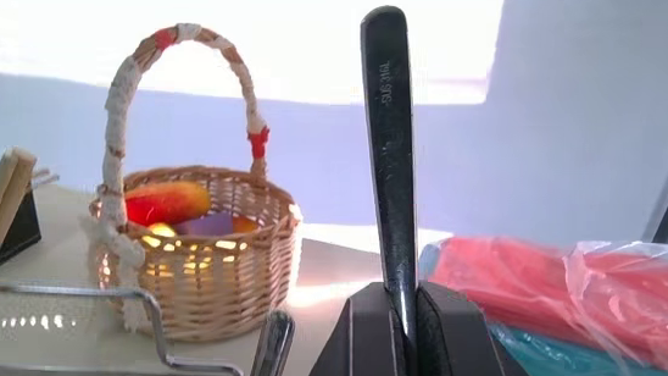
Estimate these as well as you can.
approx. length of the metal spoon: 0.06 m
